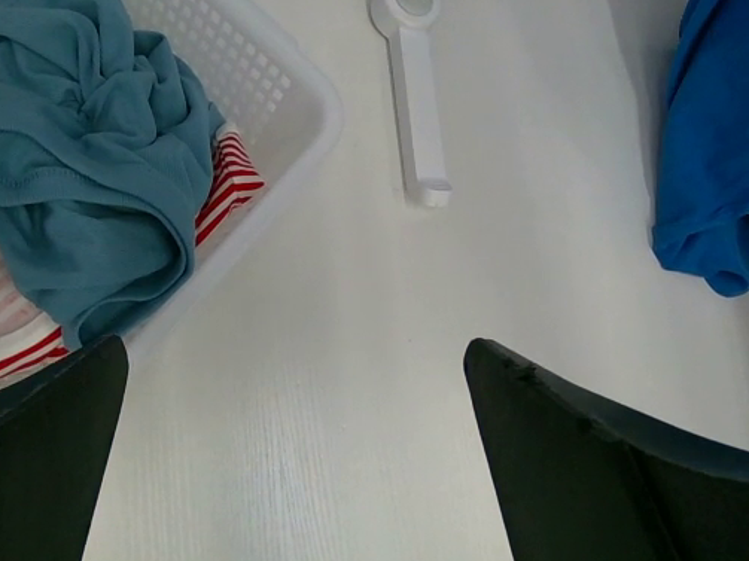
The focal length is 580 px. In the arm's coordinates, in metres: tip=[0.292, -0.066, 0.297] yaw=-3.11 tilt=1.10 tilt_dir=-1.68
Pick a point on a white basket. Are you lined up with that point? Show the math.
White basket: pixel (306, 90)
Spot straight below the gripper: (200, 382)
Offset right in the image ≈ 0.052 m
Offset up in the image ≈ 0.187 m
Image right, in the arm's axes = (cos(yaw), sin(yaw)) = (cos(-3.11), sin(-3.11)) = (-1.000, -0.032)
Image up, in the arm's axes = (-sin(yaw), cos(yaw)) = (0.032, -1.000)
Move = offset right × image right + offset up × image up = 0.052 × (-1.000, -0.032) + 0.187 × (0.032, -1.000) = (-0.046, -0.189) m
Goal = tip + move = (0.292, -0.066) + (-0.046, -0.189) = (0.246, -0.255) m
Length of the move = √((-0.046)² + (-0.189)²) = 0.195 m
Lined up (within 0.02 m)? 0.195 ≥ 0.02, so no
